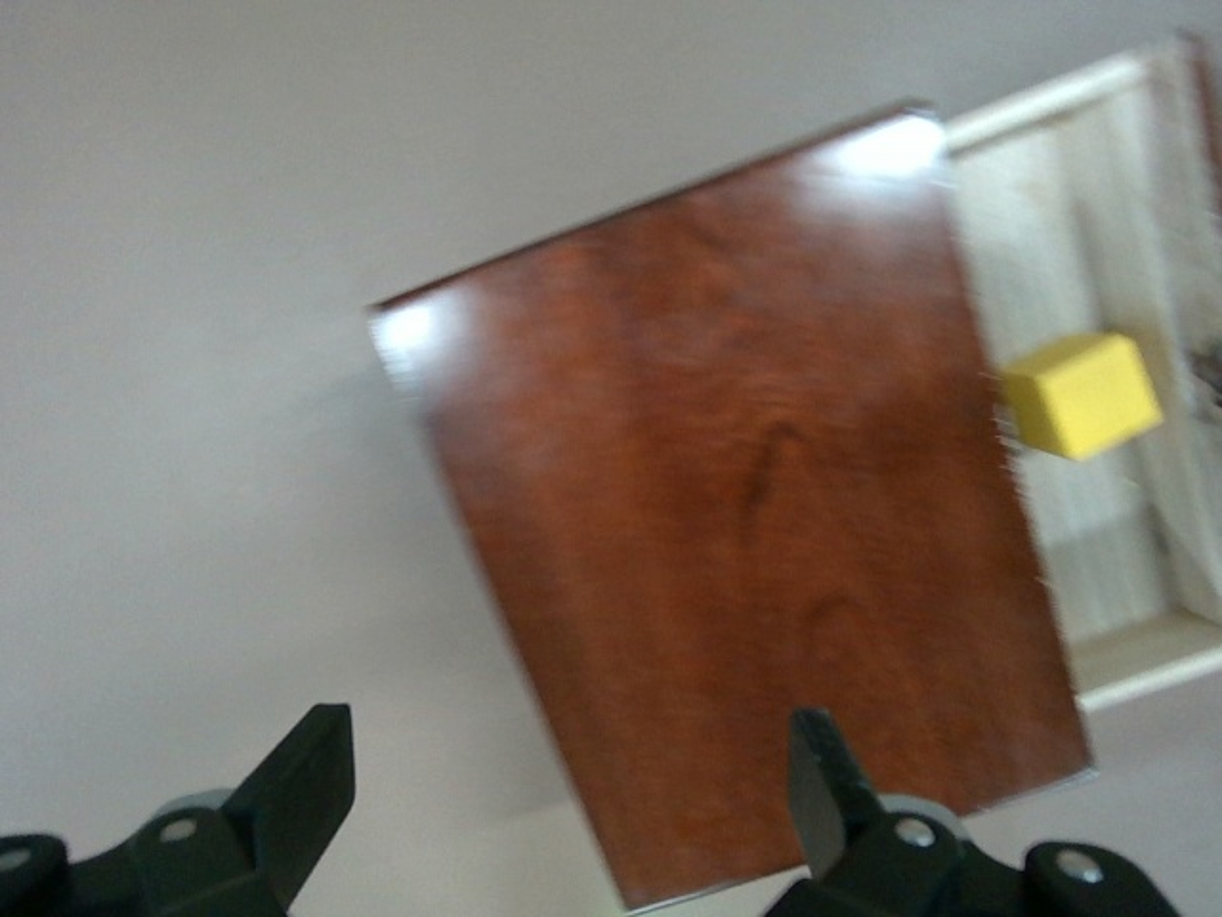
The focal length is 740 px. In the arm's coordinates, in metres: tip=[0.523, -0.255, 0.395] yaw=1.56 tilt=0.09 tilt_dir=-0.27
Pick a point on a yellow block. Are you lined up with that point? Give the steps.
Yellow block: at (1079, 396)
Going straight down, the gripper lands at: (604, 526)
Gap right in the image ≈ 0.243 m
Gap up in the image ≈ 0.054 m
Image right, in the arm's axes = (cos(yaw), sin(yaw)) = (cos(1.56), sin(1.56)) = (0.011, 1.000)
Image up, in the arm's axes = (-sin(yaw), cos(yaw)) = (-1.000, 0.011)
Move = gap right × image right + gap up × image up = 0.243 × (0.011, 1.000) + 0.054 × (-1.000, 0.011) = (-0.051, 0.244) m
New position = tip + move = (0.523, -0.255) + (-0.051, 0.244) = (0.472, -0.011) m
Distance to move = √((-0.051)² + 0.244²) = 0.249 m
Lined up (within 0.02 m)? 0.249 ≥ 0.02, so no
